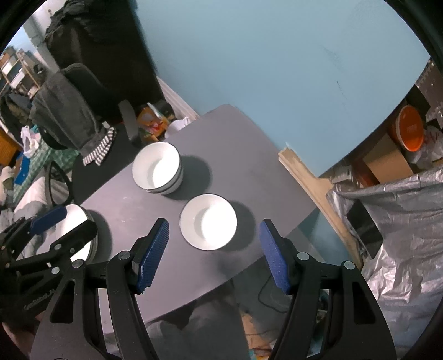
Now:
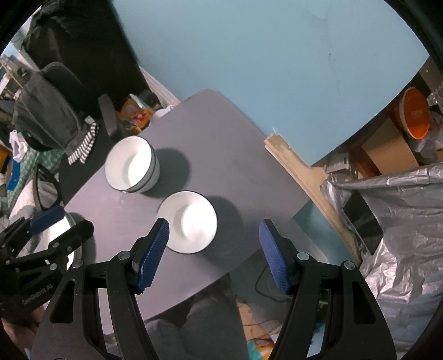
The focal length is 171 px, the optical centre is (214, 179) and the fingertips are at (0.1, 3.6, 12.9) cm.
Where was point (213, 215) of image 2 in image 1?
[233, 216]
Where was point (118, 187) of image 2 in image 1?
[144, 187]
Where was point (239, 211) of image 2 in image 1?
[254, 215]
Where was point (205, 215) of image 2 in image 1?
[225, 216]
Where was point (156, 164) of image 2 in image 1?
[181, 168]
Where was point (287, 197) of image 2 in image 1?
[296, 204]
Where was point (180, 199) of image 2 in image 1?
[203, 201]
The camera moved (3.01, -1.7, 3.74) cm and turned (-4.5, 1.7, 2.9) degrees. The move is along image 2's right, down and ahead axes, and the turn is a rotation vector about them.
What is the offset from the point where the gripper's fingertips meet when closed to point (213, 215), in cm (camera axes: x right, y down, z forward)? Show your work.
Match in image 1: (233, 216)
Lens distortion: small
Corrected for the turn = (233, 216) rotated by (4.5, -1.7, -2.9) degrees = (229, 201)
Disparity in x = 229 − 213 = 16 px
Pixels from centre = 229 − 214 = 15 px
Depth = (focal length × move right − pixels from centre × move ahead) ÷ disparity = (171 × 3.01 − 15 × 3.74) ÷ 16 = (514.71 − 56.1) ÷ 16 = 458.61 ÷ 16 = 28.7 cm
Right of the camera = (x − centre x) × depth ÷ focal length = (213 − 214) × 28.7 ÷ 171 = -0.2 cm
Down from the camera = (y − centre y) × depth ÷ focal length = (215 − 179) × 28.7 ÷ 171 = 6.0 cm
Offset = (right, down, depth) − fingertips = (-0.2, 6.0, 28.7) − (0.1, 3.6, 12.9) = (-0.3, 2.4, 15.8) cm
If I closed now, would that point be between the fingertips? no
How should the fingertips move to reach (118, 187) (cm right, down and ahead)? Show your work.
Match in image 1: (144, 187)
Lens distortion: too large to triangulate
Estimated depth ≈ 29.4 cm
Right of the camera ≈ -18.6 cm
Down from the camera ≈ 1.6 cm
Offset = (right, down, depth) − fingertips = (-18.6, 1.6, 29.4) − (0.1, 3.6, 12.9) = (-18.7, -2.0, 16.5) cm
If I closed now, would that point be between the fingertips? no
